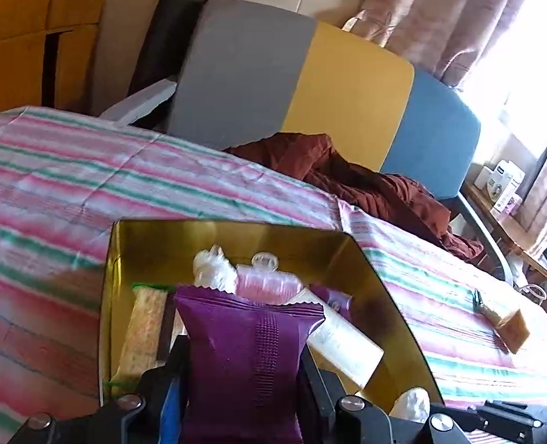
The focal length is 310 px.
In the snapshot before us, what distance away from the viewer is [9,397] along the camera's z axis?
0.137 metres

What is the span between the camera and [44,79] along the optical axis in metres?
0.795

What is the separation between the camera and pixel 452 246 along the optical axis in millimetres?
684

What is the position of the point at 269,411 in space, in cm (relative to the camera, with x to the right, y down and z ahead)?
(0.0, 6.2, 8.7)

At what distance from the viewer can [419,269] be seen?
1.612 ft

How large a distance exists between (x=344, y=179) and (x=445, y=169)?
2.090 feet

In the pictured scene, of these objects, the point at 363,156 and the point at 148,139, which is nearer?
the point at 148,139

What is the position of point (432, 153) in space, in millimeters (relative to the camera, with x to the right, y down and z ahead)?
(600, -274, 1029)

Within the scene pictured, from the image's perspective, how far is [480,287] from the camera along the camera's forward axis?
55.3 centimetres

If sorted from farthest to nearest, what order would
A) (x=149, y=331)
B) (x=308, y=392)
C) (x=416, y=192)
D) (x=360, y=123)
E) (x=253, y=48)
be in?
(x=360, y=123) → (x=253, y=48) → (x=416, y=192) → (x=149, y=331) → (x=308, y=392)

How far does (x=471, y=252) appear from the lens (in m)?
0.737

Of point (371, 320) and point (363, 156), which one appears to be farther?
point (363, 156)

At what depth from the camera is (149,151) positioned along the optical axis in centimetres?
48.3

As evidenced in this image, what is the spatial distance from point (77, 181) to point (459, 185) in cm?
126.1

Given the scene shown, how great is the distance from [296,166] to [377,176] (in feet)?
0.659

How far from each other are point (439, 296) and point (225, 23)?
3.240 ft

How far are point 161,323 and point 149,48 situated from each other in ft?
3.519

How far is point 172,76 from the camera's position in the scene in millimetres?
960

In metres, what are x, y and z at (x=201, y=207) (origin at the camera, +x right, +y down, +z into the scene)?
(-0.097, -0.020, 0.405)

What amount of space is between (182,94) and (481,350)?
107.0cm

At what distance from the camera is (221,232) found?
1.046 feet

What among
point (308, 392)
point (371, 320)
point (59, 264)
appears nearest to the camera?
point (308, 392)

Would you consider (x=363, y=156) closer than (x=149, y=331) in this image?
No
